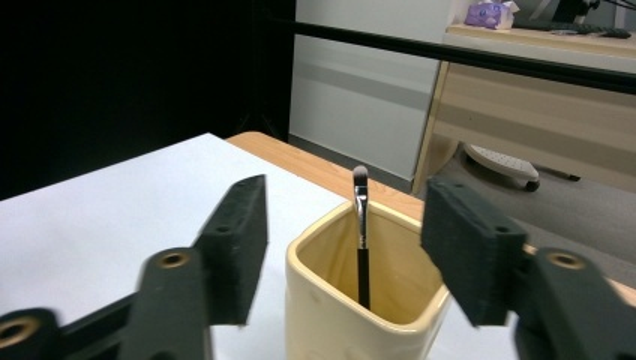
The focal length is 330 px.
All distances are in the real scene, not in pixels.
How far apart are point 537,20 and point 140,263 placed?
169.0 cm

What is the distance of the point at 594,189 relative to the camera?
1706 millimetres

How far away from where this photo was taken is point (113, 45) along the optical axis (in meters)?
1.03

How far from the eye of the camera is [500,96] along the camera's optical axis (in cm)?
117.4

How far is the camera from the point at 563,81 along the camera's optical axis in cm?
79.5

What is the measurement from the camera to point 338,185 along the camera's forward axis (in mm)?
472

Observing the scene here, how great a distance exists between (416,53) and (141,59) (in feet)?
3.01

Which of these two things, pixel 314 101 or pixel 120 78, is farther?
pixel 314 101

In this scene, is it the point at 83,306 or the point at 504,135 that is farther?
the point at 504,135

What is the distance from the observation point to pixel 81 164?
3.612 ft

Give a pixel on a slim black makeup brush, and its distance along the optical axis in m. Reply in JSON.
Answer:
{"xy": [362, 240], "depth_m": 0.208}

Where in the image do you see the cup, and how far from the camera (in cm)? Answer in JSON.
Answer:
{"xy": [338, 321], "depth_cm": 15.5}

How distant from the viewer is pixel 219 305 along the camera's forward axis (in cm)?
7.3

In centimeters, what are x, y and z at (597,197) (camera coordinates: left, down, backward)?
(-142.3, 8.9, -164.1)

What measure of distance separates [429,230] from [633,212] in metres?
2.07

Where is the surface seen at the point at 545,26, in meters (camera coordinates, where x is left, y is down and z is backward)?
(-0.874, -0.589, -1.240)

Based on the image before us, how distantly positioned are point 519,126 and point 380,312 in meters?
1.20

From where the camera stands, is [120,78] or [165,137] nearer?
[120,78]

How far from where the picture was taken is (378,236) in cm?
22.3
